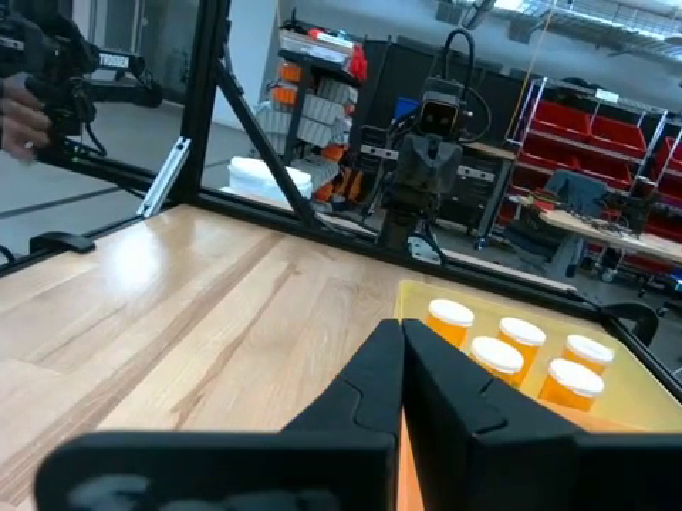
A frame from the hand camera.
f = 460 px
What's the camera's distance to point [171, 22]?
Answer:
about 4805 millimetres
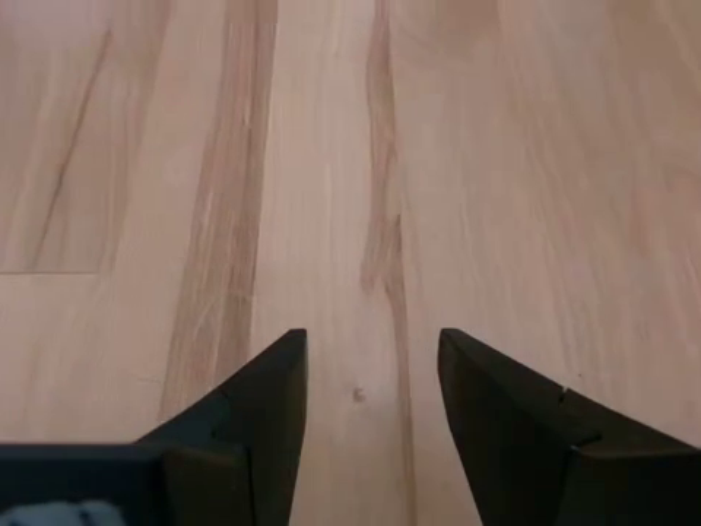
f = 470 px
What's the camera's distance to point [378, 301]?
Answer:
about 148 millimetres
